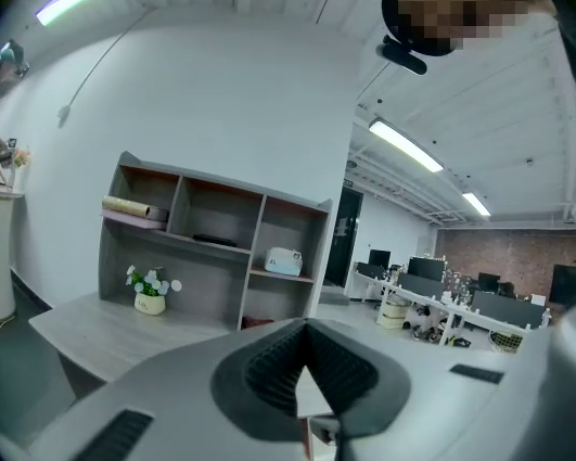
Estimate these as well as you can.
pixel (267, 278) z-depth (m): 0.67
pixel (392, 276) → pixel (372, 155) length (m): 2.13
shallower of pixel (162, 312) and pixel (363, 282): pixel (162, 312)
